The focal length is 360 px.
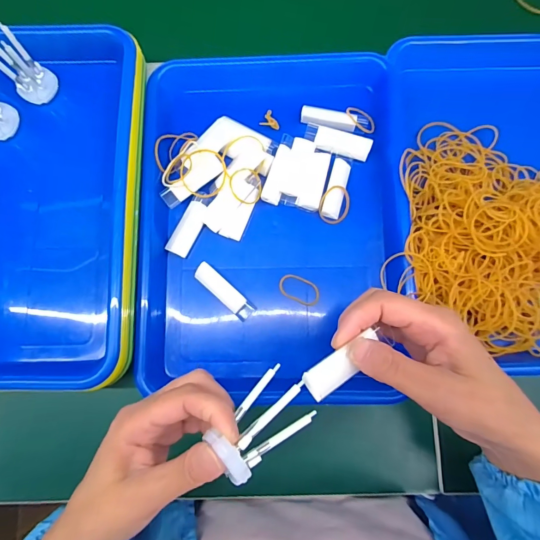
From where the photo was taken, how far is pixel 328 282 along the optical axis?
34.9 cm

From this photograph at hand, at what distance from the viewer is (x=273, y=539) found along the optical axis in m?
0.259

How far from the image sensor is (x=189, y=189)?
1.137 feet

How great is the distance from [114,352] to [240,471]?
0.494 ft

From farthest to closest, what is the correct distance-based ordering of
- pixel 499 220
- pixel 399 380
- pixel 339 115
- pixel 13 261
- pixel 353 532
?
pixel 13 261, pixel 339 115, pixel 499 220, pixel 353 532, pixel 399 380

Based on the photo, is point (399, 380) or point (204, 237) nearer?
point (399, 380)

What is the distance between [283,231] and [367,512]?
25.1 centimetres

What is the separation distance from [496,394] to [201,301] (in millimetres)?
246

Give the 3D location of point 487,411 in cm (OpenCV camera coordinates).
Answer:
(12.2, 8.0, 20.4)

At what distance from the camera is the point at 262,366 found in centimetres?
34.3

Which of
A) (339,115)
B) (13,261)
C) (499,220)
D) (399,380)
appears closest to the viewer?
(399,380)

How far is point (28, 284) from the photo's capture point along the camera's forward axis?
45.6 centimetres

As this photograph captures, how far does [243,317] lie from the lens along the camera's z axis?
13.71 inches

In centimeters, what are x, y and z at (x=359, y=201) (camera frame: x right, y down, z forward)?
(8.9, -6.8, 35.9)

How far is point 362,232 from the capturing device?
1.162 feet

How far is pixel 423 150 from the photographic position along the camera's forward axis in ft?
1.201

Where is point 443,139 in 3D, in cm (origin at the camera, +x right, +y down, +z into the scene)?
(17.6, -13.3, 37.0)

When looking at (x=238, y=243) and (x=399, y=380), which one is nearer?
(x=399, y=380)

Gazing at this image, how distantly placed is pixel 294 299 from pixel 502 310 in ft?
0.603

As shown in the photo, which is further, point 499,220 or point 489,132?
point 489,132

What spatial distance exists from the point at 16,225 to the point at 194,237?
24.6cm

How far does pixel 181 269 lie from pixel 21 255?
0.238 meters

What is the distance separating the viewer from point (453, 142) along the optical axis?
369mm
